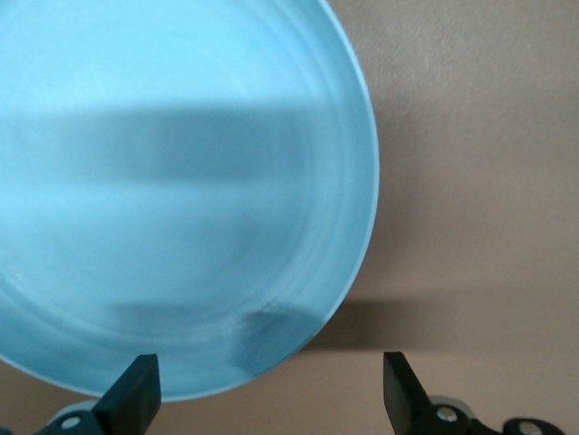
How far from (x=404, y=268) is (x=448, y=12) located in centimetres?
10.2

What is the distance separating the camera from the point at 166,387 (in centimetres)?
17.4

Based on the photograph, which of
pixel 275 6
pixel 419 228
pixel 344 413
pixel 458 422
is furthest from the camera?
pixel 344 413

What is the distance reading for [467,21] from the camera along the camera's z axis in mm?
138

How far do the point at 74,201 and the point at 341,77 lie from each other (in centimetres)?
12.5

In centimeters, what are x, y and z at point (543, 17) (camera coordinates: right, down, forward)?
(9.2, -7.3, 13.5)

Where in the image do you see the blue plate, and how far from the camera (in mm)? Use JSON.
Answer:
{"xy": [167, 178], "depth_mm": 161}

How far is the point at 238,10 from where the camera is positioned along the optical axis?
0.141m

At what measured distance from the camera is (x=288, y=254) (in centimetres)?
16.5

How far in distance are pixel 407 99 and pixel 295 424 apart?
0.165 metres

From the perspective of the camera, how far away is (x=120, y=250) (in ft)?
0.565

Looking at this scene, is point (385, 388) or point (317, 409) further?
point (317, 409)

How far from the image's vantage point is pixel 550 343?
172 mm

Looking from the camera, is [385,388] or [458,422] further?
[385,388]

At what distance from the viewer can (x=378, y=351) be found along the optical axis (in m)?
0.180

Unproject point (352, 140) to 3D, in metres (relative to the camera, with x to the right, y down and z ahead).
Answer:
(0.024, -0.029, 0.145)

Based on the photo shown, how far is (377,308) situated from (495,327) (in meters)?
0.055

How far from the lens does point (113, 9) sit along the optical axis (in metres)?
0.144
